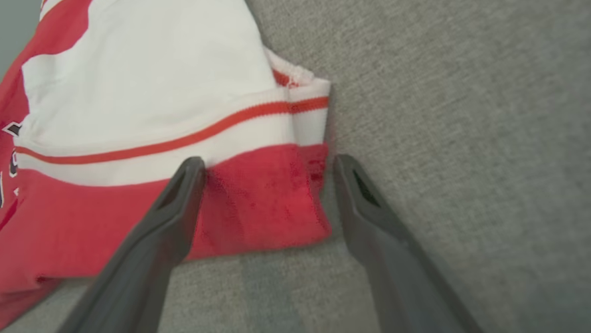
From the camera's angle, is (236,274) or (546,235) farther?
(236,274)

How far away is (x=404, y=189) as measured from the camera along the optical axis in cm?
8.8

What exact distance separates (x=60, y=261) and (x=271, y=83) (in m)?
0.125

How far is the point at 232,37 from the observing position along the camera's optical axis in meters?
0.116

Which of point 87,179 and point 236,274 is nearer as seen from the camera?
point 236,274

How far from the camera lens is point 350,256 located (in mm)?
93

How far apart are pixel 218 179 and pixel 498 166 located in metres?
0.076

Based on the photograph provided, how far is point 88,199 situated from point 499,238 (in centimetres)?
14.7

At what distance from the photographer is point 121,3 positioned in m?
0.153

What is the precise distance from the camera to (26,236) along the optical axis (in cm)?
15.2

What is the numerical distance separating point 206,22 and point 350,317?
0.374 feet

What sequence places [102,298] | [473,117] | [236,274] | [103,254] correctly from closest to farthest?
1. [102,298]
2. [473,117]
3. [236,274]
4. [103,254]

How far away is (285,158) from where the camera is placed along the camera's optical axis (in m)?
0.094

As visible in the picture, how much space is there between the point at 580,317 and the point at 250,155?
83 mm

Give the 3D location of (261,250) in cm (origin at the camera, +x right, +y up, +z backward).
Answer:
(-1.1, -2.6, -10.4)

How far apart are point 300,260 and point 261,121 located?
0.043 metres

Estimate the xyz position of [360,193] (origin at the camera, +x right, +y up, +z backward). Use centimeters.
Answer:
(1.6, -0.7, -8.6)

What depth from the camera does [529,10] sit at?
0.081 metres

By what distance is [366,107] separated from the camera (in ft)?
0.313

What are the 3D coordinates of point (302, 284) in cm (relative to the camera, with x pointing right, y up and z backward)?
(0.2, -3.4, -9.8)

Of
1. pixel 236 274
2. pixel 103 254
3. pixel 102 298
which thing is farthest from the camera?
pixel 103 254

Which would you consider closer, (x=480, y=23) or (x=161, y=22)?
(x=480, y=23)

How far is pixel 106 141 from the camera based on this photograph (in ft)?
0.436
